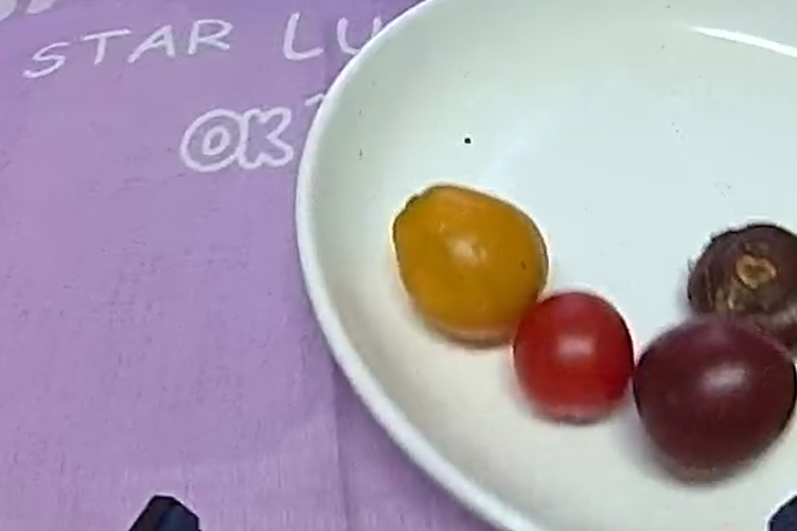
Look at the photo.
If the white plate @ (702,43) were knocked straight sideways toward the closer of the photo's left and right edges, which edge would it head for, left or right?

right

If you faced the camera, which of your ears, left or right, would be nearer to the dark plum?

left

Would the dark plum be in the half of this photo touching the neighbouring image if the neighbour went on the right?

yes

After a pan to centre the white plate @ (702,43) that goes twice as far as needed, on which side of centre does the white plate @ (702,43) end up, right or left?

left

